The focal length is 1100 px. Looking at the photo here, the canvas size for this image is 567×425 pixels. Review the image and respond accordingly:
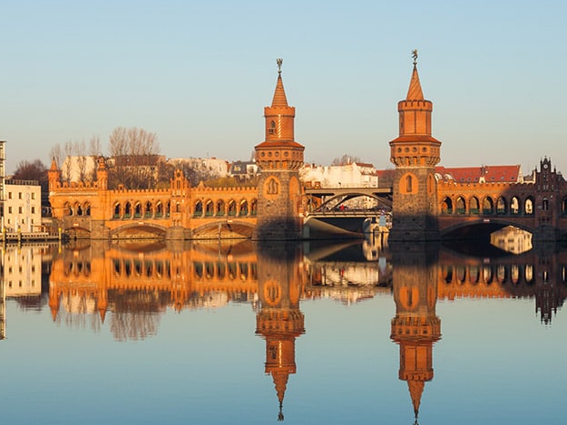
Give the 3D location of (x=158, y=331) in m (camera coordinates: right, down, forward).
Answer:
(-3.90, 3.70, 33.94)

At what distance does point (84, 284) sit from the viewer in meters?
54.6

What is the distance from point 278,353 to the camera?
28.4m

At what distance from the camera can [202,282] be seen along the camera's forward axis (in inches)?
2262

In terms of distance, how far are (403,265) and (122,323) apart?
41490 millimetres

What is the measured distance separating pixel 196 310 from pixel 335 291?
36.0 ft

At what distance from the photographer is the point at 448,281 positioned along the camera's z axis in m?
56.1

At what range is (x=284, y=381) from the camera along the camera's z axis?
23517mm

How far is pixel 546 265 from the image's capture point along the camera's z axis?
7546 cm

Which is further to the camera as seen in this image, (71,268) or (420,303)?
(71,268)

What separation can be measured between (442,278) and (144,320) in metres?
25.0

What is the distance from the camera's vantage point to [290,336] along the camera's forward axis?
3235 cm

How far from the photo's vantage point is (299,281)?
57.9 meters

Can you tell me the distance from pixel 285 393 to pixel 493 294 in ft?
90.7

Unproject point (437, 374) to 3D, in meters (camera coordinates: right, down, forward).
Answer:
(3.45, 3.64, 24.75)

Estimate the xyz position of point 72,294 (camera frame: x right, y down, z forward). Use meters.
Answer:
(-9.34, 3.61, 48.05)

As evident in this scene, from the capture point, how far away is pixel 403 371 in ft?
83.1

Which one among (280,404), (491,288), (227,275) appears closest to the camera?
(280,404)

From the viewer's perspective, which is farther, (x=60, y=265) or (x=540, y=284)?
(x=60, y=265)

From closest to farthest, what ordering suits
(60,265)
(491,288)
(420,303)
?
(420,303) → (491,288) → (60,265)

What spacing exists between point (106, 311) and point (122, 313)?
1476mm

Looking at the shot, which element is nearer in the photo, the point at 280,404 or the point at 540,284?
the point at 280,404

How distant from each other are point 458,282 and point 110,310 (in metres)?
21.4
